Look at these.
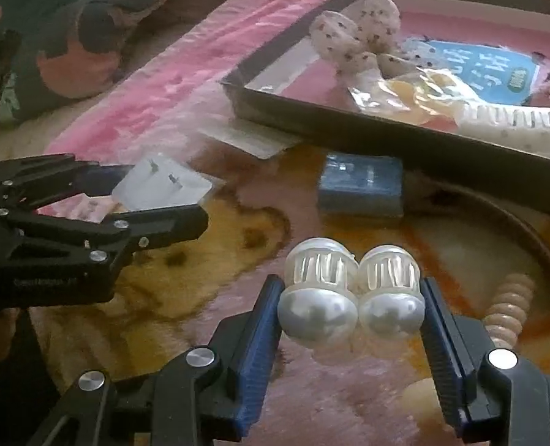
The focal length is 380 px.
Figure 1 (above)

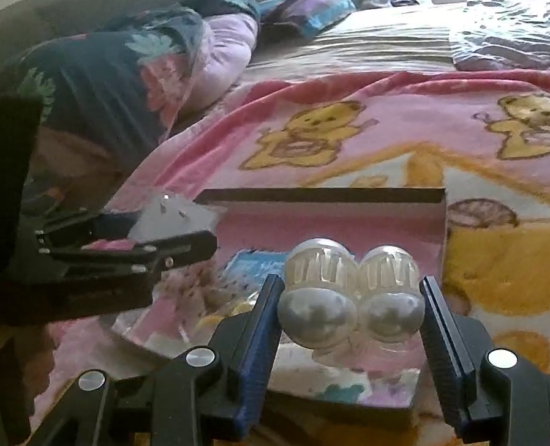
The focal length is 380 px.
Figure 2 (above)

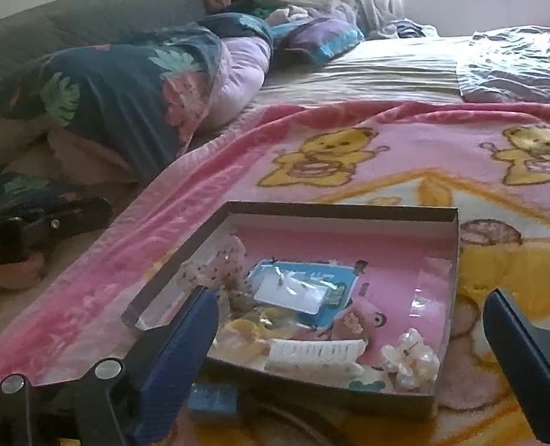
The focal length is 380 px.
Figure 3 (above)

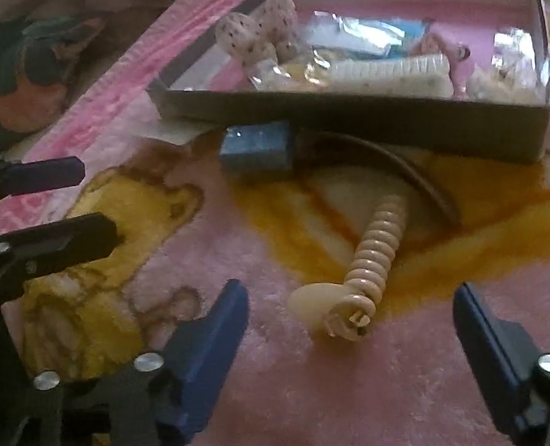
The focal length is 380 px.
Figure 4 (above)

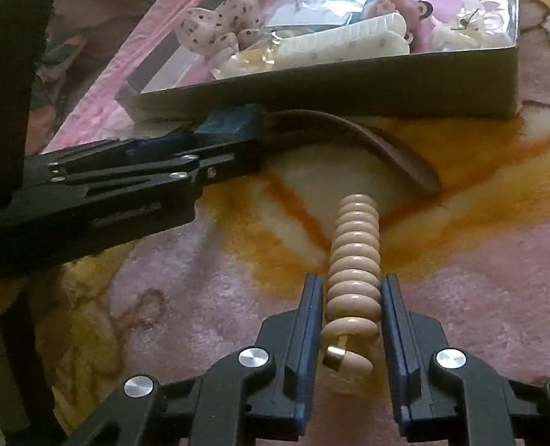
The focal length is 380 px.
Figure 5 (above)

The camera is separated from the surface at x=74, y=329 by 9 inches.
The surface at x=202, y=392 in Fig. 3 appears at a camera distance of 11 inches.
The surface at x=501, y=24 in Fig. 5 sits 6 inches from the camera.
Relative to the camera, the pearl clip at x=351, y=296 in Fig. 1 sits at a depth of 4 inches.
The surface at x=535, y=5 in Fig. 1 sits 9 inches from the camera.
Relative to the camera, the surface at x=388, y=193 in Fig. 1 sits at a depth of 7 inches.
